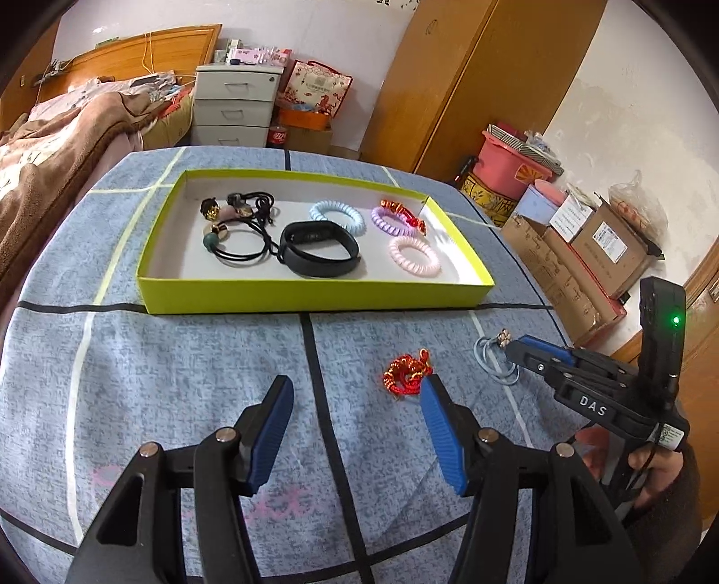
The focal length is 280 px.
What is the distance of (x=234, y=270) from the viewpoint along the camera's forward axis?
18.7cm

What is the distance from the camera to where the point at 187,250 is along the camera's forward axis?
7.26 inches

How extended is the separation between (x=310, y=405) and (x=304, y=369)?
0.076 feet

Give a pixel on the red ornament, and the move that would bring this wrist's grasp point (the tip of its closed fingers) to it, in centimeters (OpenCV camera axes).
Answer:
[407, 374], offset (3.5, 0.9, 5.0)

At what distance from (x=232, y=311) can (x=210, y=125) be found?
128.6 cm

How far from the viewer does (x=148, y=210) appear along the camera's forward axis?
0.645 ft

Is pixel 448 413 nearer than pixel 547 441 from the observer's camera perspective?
Yes

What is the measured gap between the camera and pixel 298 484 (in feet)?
0.383

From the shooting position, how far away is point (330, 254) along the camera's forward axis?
0.228 meters

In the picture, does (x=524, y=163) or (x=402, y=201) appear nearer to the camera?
(x=402, y=201)

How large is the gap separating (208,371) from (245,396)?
0.086ft

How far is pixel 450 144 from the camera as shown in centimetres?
93.5

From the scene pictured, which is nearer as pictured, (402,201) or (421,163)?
(402,201)

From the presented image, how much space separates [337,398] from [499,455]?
10.5 centimetres

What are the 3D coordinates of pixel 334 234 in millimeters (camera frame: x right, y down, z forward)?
(-18, -65, 234)

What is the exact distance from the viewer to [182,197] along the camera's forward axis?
20.8 cm

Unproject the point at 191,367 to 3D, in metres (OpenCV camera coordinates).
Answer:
(-0.093, 0.033, 0.135)

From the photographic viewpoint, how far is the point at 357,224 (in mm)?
257
